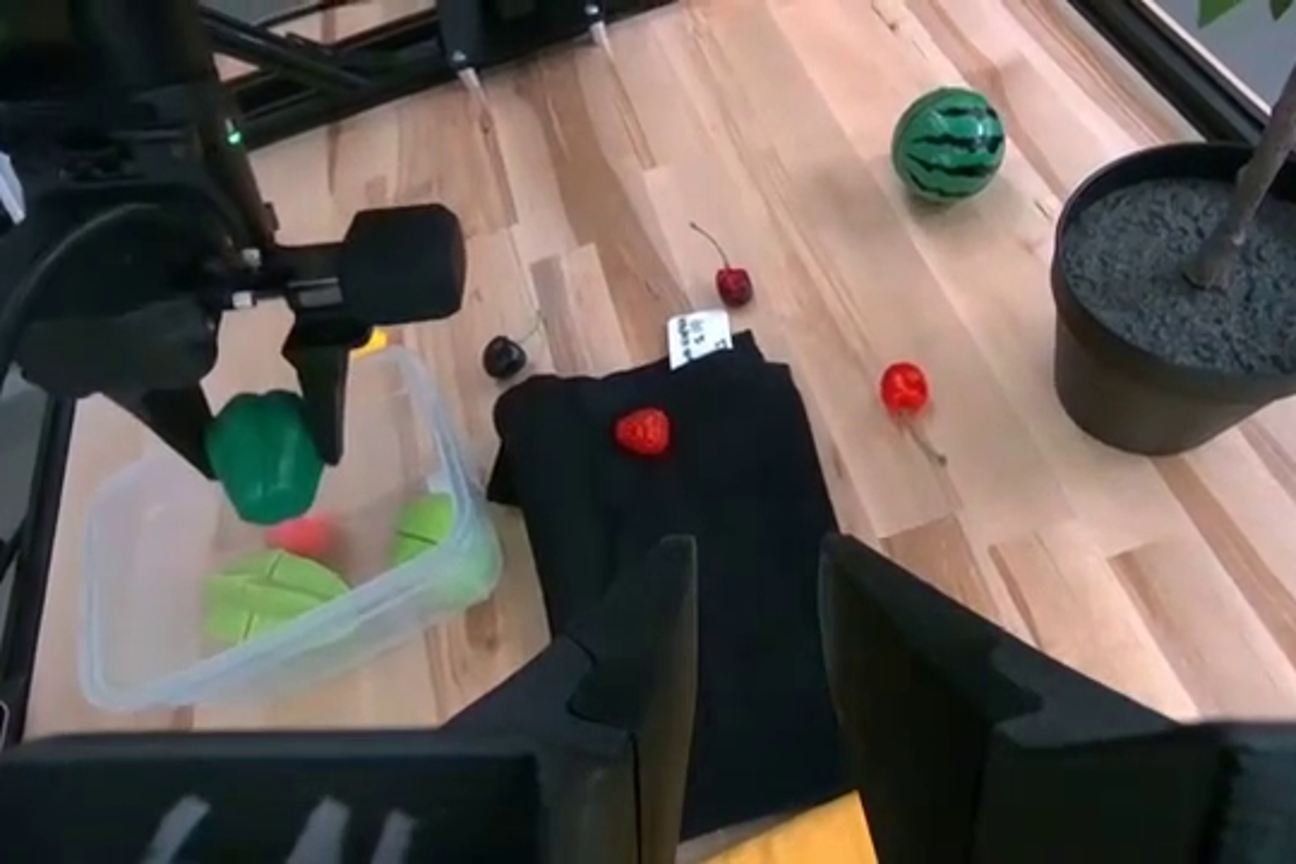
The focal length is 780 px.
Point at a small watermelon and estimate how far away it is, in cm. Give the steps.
Pixel: (949, 135)
Edge pixels: (910, 107), (986, 183)
Apparent size = √((986 - 910)² + (183 - 107)²) = 107 px
Real size ≈ 6.0 cm
Depth = focal length · real size / apparent size = 780 · 6.0 / 107 = 43.7 cm
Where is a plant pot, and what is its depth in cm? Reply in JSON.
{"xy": [1150, 404], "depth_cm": 32.0}
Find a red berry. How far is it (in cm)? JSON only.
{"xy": [644, 423], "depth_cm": 40.0}
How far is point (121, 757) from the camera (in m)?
0.04
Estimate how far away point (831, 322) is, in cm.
43.9
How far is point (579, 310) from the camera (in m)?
0.47
